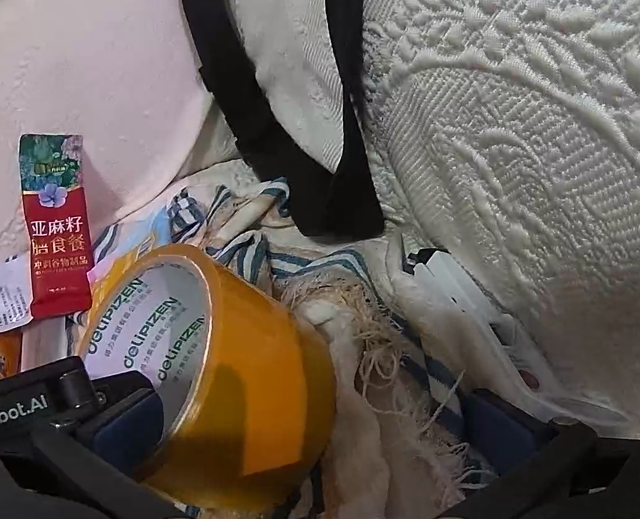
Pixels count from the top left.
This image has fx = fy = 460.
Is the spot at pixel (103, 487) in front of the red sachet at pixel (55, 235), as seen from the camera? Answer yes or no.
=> Yes
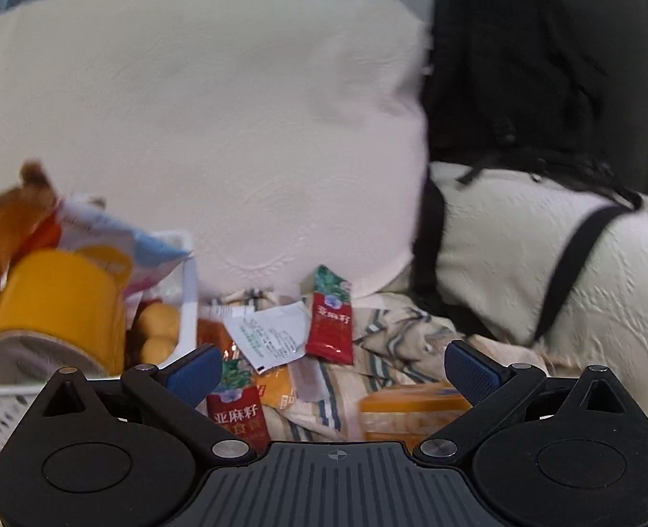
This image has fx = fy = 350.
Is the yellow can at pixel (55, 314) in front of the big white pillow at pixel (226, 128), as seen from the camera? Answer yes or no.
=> Yes
